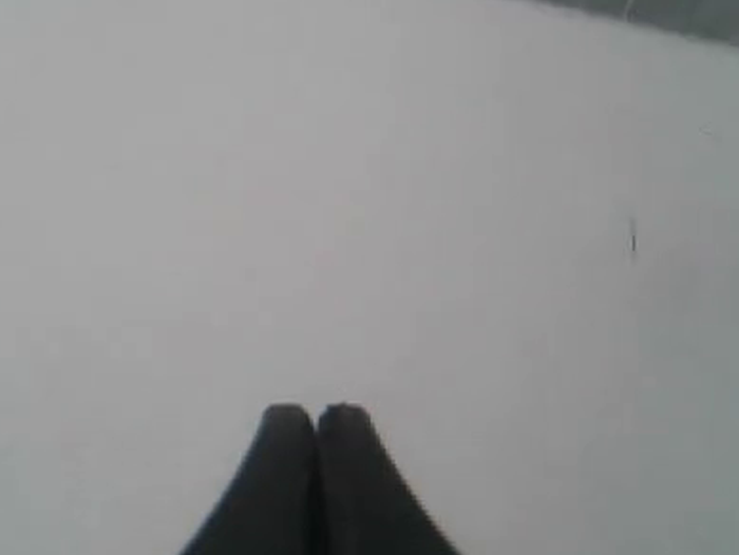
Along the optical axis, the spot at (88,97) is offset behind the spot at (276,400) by 12 cm.
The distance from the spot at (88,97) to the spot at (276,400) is 21 cm.
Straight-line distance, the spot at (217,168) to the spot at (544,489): 21 cm.
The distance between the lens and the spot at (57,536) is 29 cm.
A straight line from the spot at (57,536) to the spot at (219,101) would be 26 cm long.
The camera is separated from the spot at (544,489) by 35 cm.
